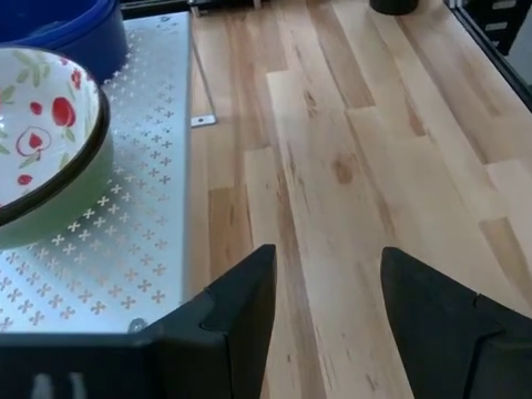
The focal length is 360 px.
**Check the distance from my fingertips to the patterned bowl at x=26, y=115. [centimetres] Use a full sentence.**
The Euclidean distance from the gripper fingertips to the patterned bowl at x=26, y=115 is 22.9 cm.

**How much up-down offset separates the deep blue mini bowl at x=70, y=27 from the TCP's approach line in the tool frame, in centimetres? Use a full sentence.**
According to the wrist camera, the deep blue mini bowl at x=70, y=27 sits relative to the claw's center line at 8.7 cm up.

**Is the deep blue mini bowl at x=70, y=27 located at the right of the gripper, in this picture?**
No.

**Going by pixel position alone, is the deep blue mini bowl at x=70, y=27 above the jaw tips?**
Yes.

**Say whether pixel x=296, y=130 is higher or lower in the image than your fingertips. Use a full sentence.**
Pixel x=296, y=130 is higher in the image.

